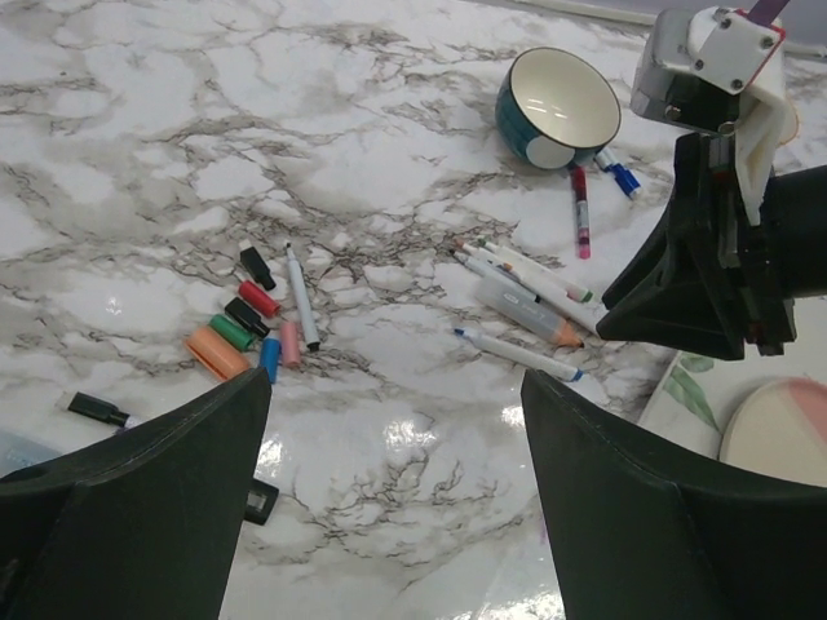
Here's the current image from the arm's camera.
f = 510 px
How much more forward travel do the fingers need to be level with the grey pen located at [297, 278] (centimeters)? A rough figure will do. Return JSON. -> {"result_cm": 19}
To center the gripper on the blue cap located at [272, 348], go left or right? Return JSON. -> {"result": "left"}
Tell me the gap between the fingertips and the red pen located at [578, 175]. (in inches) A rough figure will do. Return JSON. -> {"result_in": 16}
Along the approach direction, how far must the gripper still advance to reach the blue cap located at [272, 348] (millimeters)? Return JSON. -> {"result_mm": 128}
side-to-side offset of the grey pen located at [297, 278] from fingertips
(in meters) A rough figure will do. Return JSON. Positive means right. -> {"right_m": -0.08}
